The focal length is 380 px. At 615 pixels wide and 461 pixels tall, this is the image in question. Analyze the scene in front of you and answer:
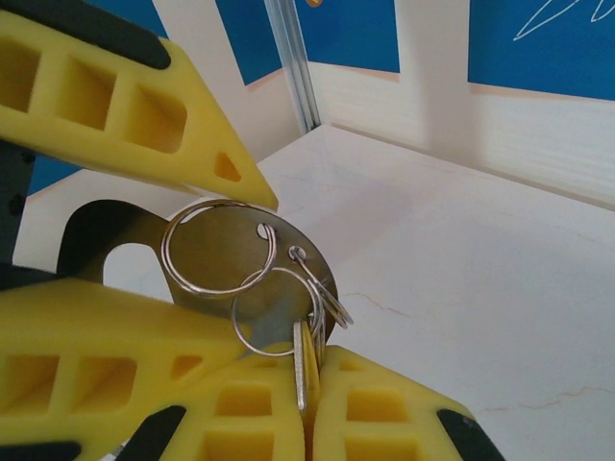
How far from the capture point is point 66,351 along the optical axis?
6.9 centimetres

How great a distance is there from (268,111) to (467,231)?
51.6 centimetres

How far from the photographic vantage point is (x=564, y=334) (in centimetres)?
36.3

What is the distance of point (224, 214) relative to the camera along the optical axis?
0.309 ft

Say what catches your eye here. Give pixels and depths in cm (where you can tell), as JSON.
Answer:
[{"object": "keyring", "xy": [216, 254]}, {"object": "thin silvery key", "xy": [302, 369], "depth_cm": 7.5}]

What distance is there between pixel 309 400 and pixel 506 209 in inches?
20.39

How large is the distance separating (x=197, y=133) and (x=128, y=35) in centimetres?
2.0

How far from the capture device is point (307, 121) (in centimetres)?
88.2

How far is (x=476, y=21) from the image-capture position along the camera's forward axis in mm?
481

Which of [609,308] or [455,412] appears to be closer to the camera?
[455,412]

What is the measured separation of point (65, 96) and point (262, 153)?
0.81m

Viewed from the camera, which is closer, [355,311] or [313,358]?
[313,358]

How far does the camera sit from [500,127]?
0.54 m

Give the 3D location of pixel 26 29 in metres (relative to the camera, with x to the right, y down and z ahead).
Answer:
(-0.046, -0.033, 0.062)

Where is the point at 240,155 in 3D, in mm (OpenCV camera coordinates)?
(-14, -16, 80)

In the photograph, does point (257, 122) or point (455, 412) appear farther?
point (257, 122)

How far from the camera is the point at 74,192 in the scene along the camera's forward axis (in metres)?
0.65

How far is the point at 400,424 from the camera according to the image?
0.199ft
